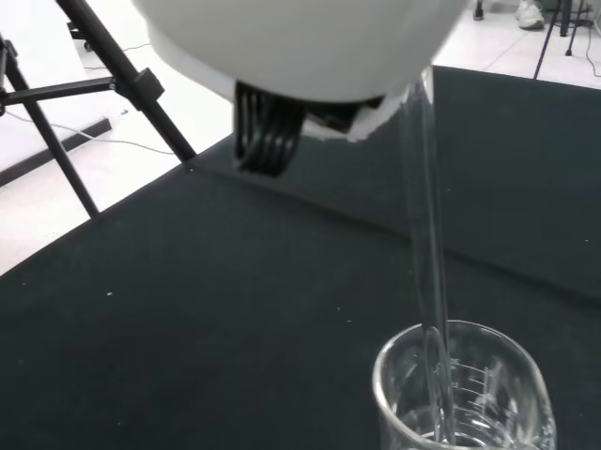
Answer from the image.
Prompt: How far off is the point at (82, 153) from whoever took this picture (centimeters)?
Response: 227 cm

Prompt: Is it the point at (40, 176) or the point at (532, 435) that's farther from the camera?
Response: the point at (40, 176)

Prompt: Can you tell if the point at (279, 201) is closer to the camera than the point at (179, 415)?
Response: no

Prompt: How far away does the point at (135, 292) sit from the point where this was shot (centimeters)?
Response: 46 cm

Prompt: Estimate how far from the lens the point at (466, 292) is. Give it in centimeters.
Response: 41 cm

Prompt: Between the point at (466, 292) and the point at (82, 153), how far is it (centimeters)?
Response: 213 cm

